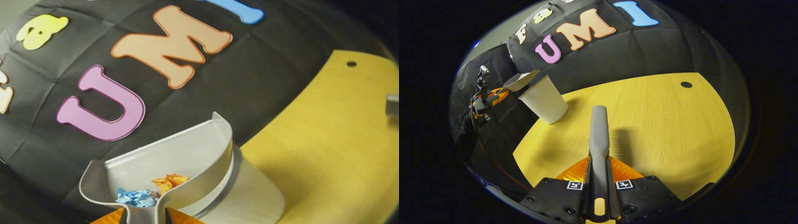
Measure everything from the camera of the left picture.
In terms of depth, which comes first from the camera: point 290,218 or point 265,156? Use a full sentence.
When point 290,218 and point 265,156 are compared by distance to the camera, the closer is point 290,218.
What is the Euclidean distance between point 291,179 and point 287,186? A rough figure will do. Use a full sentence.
The 3D distance between point 291,179 and point 287,186 comes to 0.02 metres.
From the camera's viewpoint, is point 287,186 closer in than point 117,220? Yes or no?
No.
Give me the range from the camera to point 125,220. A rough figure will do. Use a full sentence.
From the viewpoint of this photo, point 125,220 is 0.09 metres away.
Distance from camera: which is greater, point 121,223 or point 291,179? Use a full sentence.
Between point 121,223 and point 291,179, the object deeper in the scene is point 291,179.
